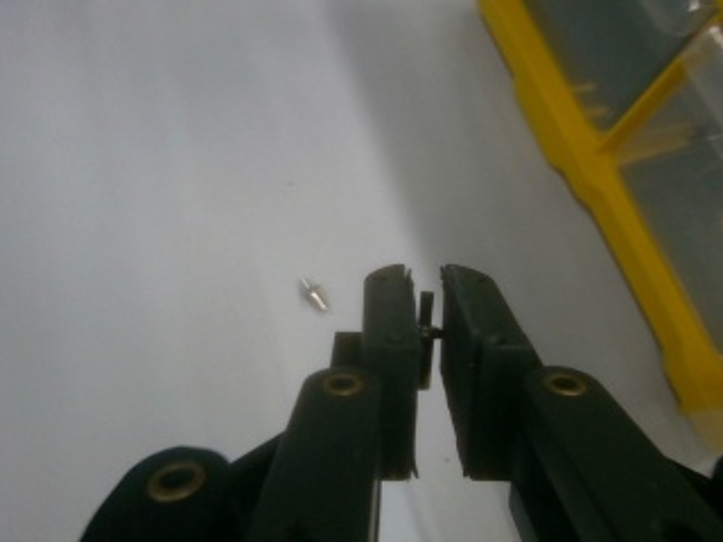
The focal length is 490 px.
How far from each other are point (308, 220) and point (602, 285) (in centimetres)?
14.8

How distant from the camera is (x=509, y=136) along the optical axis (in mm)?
266

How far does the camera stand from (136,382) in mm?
200

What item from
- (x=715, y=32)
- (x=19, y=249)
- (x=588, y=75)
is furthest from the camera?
(x=588, y=75)

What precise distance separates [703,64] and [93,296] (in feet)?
0.829

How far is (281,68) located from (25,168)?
0.132 meters

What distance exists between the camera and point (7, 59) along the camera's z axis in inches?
9.76

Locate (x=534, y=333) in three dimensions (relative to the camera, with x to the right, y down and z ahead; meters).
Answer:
(0.081, 0.029, 0.226)

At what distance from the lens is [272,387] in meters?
0.205

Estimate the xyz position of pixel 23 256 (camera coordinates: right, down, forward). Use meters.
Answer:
(-0.144, -0.006, 0.213)

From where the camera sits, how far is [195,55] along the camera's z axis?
0.262 m

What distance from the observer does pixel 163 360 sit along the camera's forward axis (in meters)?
0.204

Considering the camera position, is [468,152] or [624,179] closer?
[624,179]

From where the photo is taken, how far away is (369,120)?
0.851 ft

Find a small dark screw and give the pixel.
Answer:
(425, 317)

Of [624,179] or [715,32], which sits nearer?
[715,32]

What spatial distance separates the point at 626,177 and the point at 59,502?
276 mm

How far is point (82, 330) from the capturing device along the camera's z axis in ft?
0.672
